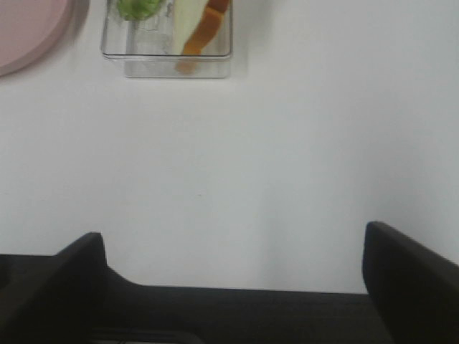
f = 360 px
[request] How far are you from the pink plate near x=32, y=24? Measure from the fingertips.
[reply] The fingertips are 413 millimeters from the pink plate near x=32, y=24.
